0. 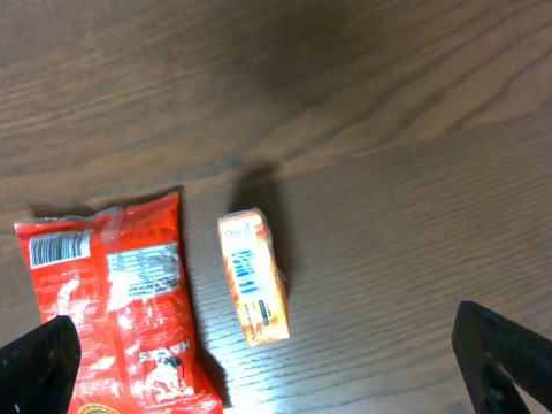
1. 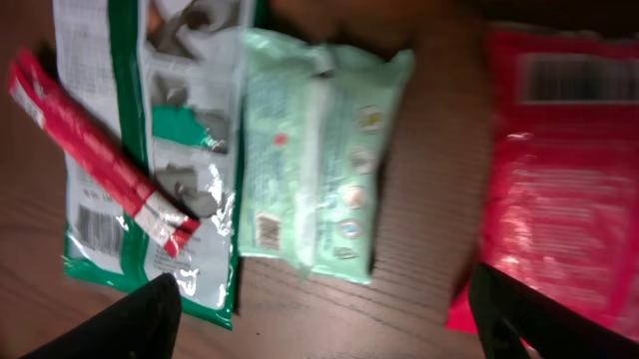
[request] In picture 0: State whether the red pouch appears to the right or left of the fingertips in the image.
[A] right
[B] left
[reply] B
